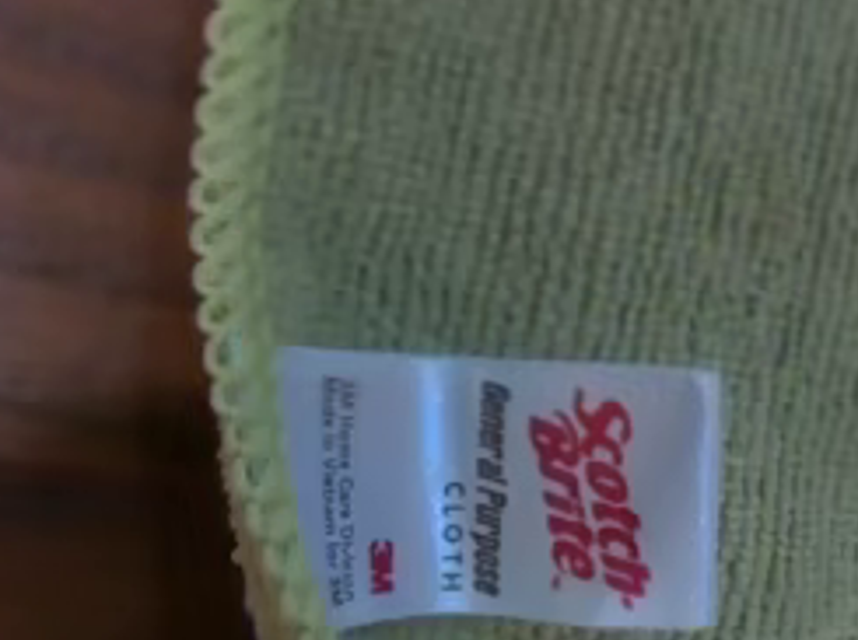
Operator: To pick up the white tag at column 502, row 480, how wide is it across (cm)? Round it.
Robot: Approximately 2 cm.
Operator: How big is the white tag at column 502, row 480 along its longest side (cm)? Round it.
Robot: Approximately 4 cm.
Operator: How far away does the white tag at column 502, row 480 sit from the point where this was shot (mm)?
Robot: Approximately 93 mm.
